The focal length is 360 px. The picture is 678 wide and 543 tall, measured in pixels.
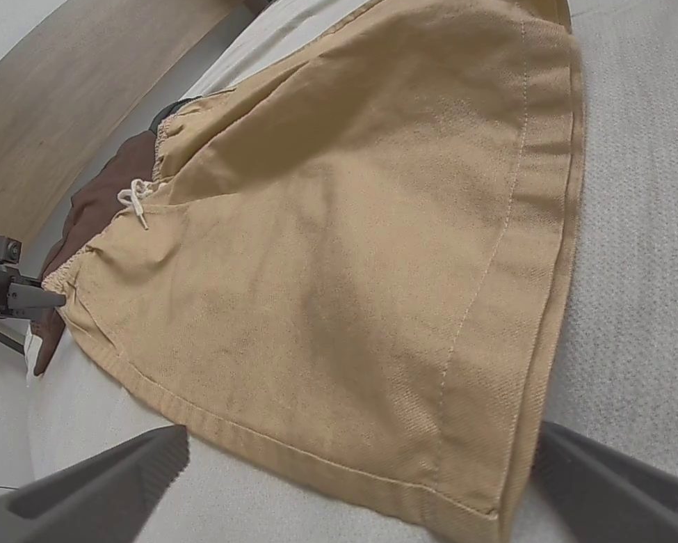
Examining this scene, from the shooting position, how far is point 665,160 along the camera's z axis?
0.271 ft

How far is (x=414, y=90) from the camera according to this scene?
6.72 inches

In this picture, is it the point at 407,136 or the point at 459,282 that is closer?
the point at 459,282

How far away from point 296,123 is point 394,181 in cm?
9.6

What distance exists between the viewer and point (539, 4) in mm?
129

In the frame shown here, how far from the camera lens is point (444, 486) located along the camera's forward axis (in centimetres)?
8.0

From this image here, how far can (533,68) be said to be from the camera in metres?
0.126

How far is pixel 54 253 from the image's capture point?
0.535 metres

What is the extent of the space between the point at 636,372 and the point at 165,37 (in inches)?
52.59

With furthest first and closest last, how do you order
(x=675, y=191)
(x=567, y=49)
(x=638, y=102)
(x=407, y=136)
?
1. (x=407, y=136)
2. (x=567, y=49)
3. (x=638, y=102)
4. (x=675, y=191)

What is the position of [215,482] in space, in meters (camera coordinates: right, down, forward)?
(-0.051, 0.087, 0.134)

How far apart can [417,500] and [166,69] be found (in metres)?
1.263

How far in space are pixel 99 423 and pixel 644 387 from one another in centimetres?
30.9

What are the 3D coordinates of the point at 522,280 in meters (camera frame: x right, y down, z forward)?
(0.053, 0.003, 0.097)

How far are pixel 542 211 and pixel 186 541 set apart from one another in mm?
185

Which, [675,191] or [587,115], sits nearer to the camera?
[675,191]

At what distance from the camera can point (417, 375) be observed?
97 millimetres

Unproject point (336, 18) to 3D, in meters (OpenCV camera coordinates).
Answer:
(-0.005, -0.339, 0.420)

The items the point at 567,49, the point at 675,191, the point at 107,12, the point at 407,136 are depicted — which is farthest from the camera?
the point at 107,12

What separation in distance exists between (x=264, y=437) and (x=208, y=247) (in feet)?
0.479

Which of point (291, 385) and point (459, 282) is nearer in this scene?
point (459, 282)

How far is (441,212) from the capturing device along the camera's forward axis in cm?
13.2

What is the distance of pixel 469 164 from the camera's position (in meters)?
0.136
